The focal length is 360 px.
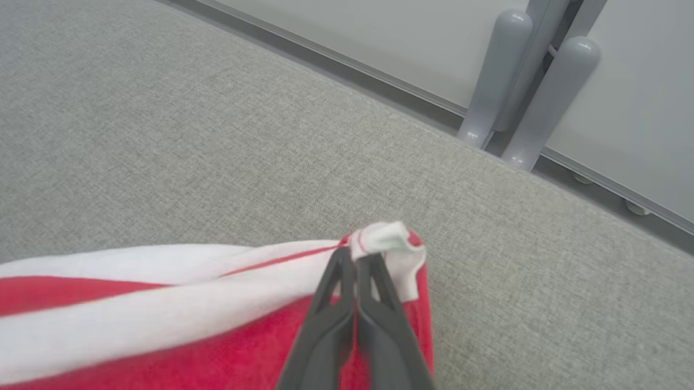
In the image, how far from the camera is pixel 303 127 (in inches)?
7.24

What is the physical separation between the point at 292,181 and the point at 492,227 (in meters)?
0.088

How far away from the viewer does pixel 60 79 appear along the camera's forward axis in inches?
8.33

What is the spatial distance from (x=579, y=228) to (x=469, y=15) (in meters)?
0.334

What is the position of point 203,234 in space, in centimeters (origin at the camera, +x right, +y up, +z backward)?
(-6.0, -1.6, -14.9)

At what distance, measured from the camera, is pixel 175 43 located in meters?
0.229

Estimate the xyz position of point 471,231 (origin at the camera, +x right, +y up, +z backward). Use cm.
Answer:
(5.1, -1.5, -14.8)

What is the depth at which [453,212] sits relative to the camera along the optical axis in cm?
15.4

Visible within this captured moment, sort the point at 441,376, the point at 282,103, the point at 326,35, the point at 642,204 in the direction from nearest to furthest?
the point at 441,376 → the point at 282,103 → the point at 642,204 → the point at 326,35

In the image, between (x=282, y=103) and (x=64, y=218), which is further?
(x=282, y=103)

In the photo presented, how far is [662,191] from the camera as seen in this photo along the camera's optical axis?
40.6cm

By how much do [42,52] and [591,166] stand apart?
540 mm

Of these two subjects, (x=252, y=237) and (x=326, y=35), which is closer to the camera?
(x=252, y=237)

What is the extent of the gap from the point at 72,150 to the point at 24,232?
0.047m

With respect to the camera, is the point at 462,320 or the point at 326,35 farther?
the point at 326,35

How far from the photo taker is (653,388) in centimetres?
11.4

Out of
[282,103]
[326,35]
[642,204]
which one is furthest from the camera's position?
[326,35]

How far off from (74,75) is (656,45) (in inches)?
17.52

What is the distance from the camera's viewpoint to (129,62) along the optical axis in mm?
218

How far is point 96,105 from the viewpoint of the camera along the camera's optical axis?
7.75 inches

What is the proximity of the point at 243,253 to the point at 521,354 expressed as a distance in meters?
0.106

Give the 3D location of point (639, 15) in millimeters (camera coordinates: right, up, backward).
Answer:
(248, 153, -308)

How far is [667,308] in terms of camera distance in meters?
0.130
